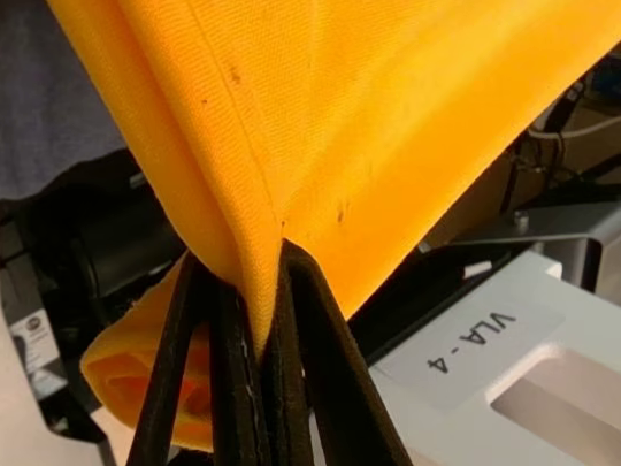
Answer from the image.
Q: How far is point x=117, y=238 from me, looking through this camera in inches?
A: 25.7 inches.
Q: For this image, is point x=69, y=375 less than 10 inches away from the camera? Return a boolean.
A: False
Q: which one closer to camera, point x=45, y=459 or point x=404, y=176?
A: Point x=404, y=176.
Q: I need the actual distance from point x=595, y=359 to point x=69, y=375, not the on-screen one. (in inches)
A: 18.0 inches.
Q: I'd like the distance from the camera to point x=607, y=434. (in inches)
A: 16.2 inches.
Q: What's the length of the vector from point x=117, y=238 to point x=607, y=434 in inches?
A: 16.4 inches.
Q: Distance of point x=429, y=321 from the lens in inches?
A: 16.9 inches.
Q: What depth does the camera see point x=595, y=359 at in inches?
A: 15.8 inches.
